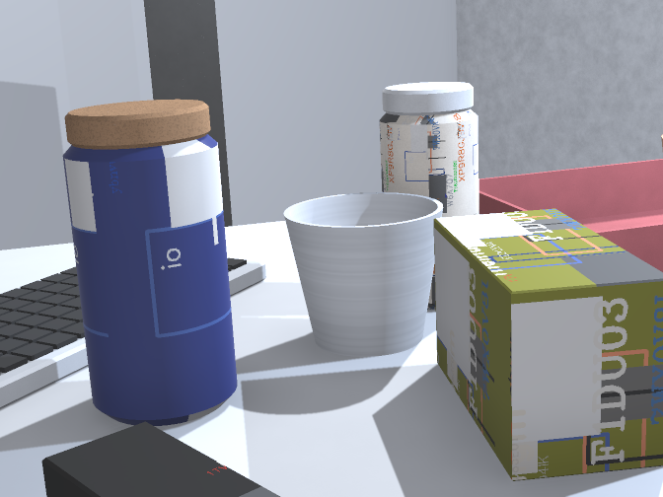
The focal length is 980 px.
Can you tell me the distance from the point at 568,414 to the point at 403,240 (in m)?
0.156

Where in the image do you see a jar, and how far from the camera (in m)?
(151,259), 0.444 m

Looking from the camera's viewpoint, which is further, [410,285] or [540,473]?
[410,285]

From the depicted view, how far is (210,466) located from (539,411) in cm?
20.2

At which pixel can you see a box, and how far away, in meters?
(554, 342), 0.389 meters

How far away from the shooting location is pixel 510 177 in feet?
2.613

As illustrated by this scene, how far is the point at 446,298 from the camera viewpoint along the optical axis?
1.627ft

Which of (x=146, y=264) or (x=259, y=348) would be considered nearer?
(x=146, y=264)

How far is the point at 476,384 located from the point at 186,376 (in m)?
0.136

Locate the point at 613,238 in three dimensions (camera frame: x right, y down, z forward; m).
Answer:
(0.174, -0.006, 0.609)

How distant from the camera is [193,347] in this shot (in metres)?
0.462

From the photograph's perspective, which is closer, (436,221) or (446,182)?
(436,221)

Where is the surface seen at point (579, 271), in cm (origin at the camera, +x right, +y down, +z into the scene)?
(10.2, 0.9, 40.3)

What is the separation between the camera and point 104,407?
47.3 centimetres

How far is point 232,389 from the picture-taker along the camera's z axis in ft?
1.605

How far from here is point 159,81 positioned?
8.807 feet

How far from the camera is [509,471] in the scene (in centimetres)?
40.5

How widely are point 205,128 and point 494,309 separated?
0.159 metres

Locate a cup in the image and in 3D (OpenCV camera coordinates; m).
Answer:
(365,268), at (0.018, 0.011, 0.525)

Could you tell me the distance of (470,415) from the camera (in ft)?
1.529
